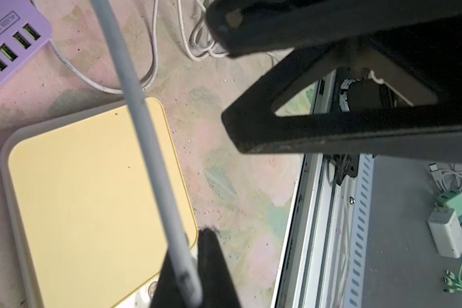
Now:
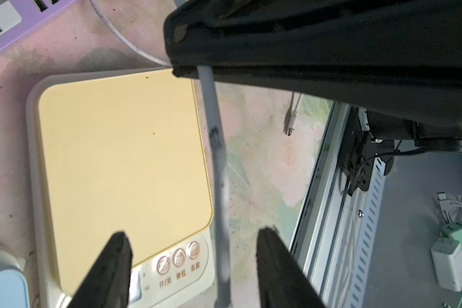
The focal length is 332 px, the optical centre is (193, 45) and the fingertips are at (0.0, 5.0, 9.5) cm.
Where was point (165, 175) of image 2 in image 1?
[146, 204]
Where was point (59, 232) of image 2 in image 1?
[43, 282]
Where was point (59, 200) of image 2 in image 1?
[39, 251]
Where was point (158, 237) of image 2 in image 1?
[145, 266]
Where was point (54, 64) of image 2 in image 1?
[24, 115]
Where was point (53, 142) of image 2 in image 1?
[26, 196]
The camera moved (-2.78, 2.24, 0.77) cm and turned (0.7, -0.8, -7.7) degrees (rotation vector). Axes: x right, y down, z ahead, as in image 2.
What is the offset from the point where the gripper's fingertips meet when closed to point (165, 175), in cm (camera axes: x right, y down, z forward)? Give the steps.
Same point in image 1: (146, 204)
Lens distortion: small
Corrected for the turn = (146, 204) rotated by (-0.7, 0.8, 7.7) degrees = (129, 201)
Parallax in x = 129 - 165 = -36 px
Pixels from centre = 129 - 193 = -64 px
Depth = (focal length * move right - pixels from centre * move ahead) / parallax = (332 * (-2.78) - (-64) * 0.77) / (-36) = (-922.96 - (-49.28)) / (-36) = -873.68 / (-36) = 24.3 cm
Right of the camera ≈ -2.0 cm
Down from the camera ≈ 8.8 cm
Offset = (right, down, depth) - fingertips = (-2.0, 8.8, 24.3) - (0.0, 5.0, 9.5) = (-2.0, 3.8, 14.8) cm
If I closed now, would that point be between the fingertips? no
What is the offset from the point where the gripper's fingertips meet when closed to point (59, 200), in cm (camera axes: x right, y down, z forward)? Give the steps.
Same point in image 1: (39, 251)
Lens distortion: small, but non-square pixels can throw off triangulation
Depth ≈ 20.3 cm
Right of the camera ≈ -8.2 cm
Down from the camera ≈ 8.8 cm
Offset = (right, down, depth) - fingertips = (-8.2, 8.8, 20.3) - (0.0, 5.0, 9.5) = (-8.2, 3.8, 10.8) cm
If I closed now, would that point be between the fingertips? no
